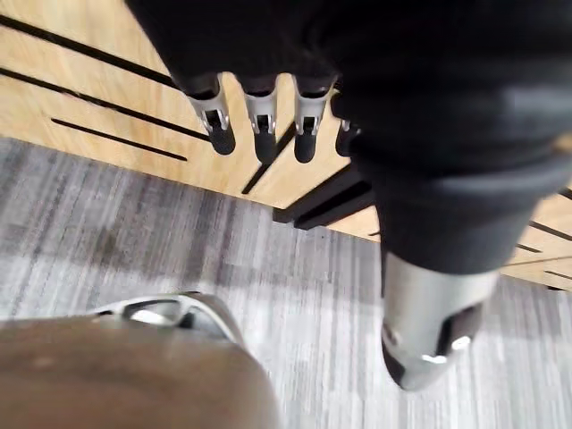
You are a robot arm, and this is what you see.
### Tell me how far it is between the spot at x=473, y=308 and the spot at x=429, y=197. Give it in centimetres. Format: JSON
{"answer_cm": 3.1}

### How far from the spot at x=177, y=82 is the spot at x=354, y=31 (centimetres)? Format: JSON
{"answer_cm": 8.5}

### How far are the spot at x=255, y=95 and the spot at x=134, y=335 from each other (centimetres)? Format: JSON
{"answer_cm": 13.6}

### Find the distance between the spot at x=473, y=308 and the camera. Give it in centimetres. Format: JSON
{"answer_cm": 6.4}

